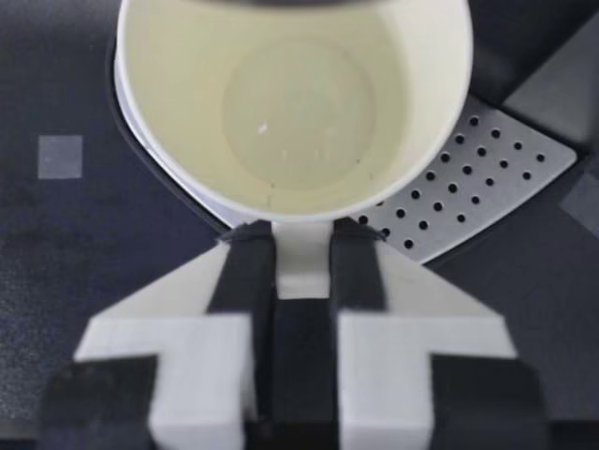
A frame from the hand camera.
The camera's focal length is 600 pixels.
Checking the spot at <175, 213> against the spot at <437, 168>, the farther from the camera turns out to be the spot at <175, 213>.
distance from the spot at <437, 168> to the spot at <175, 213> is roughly 11.0 cm
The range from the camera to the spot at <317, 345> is 24.9 cm.
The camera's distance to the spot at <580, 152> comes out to 22.2 cm.
